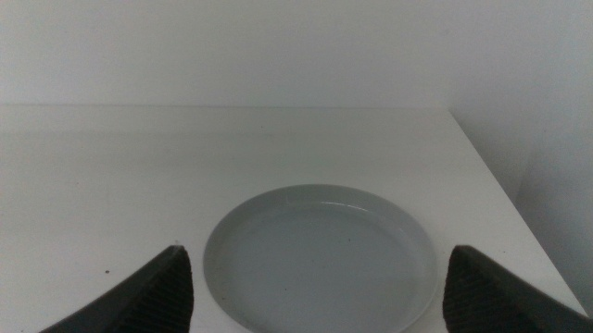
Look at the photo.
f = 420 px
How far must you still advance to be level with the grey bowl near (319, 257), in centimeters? 20.6
